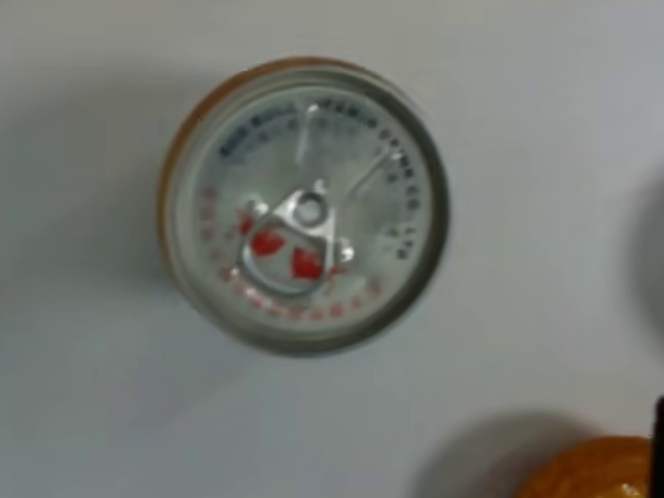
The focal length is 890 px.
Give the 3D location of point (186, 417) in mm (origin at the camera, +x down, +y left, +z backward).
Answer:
(53, 46, -282)

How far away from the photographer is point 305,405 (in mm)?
283

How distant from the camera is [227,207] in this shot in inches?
7.12

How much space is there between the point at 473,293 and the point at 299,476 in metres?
0.080

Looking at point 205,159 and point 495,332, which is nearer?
point 205,159

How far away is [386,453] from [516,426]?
4.2 cm

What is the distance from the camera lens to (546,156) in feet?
0.919

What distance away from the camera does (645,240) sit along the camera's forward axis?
28.4 centimetres

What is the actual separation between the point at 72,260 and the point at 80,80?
2.17 inches

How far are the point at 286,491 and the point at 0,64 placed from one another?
0.522 ft

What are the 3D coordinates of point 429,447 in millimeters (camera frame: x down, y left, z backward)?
(63, -31, -287)

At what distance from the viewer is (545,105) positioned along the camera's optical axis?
0.279 meters

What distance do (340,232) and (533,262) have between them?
0.116 m

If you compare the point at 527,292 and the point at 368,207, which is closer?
the point at 368,207

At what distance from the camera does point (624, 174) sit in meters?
0.282

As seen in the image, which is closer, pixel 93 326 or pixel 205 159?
pixel 205 159

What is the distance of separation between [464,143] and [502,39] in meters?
0.034

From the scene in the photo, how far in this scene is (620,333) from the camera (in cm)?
28.7

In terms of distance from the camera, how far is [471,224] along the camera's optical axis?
0.921 feet

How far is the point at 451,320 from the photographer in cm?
28.3

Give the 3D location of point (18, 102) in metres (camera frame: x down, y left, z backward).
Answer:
(-0.045, 0.095, -0.270)
